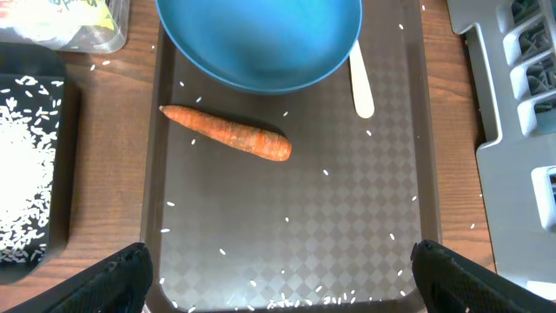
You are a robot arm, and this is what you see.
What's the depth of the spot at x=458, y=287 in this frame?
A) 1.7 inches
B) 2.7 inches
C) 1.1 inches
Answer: B) 2.7 inches
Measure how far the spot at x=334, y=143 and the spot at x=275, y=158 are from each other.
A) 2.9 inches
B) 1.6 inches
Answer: A) 2.9 inches
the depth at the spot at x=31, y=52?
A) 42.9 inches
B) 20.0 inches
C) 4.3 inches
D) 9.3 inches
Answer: D) 9.3 inches
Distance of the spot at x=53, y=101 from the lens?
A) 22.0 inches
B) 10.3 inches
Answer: B) 10.3 inches
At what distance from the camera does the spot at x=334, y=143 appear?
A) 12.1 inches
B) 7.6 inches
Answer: A) 12.1 inches
